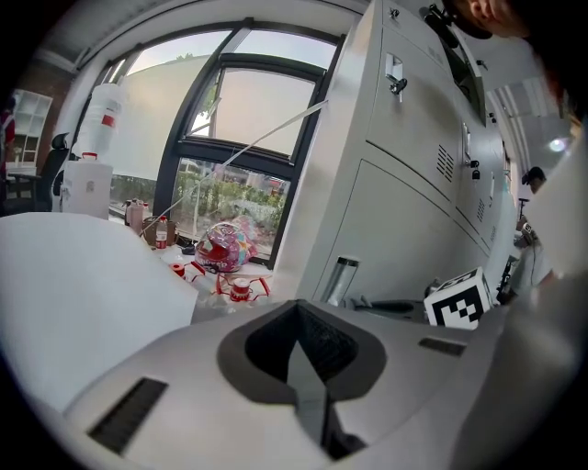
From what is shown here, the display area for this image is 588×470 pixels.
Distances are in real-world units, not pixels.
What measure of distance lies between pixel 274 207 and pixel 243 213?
24.6 cm

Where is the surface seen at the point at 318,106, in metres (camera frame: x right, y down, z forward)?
(0.104, -0.581, 0.488)

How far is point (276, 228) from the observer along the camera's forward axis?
101.4 centimetres

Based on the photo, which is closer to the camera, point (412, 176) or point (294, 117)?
point (412, 176)

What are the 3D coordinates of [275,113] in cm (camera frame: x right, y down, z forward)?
(-14.5, -87.2, 80.5)

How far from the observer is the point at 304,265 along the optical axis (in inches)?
8.23

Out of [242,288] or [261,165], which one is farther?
[261,165]

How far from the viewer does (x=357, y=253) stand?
0.673 feet

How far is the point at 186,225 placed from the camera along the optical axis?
95.4 centimetres

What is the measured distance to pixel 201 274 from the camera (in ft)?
1.665

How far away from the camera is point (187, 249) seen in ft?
2.459

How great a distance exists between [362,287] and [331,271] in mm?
74

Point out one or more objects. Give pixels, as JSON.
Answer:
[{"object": "water jug", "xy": [104, 115]}]

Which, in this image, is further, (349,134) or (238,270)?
(238,270)

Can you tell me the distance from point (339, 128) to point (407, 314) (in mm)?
316

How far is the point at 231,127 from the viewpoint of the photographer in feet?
2.678

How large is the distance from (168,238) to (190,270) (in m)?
0.447

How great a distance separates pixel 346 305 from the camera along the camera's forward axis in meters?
0.211
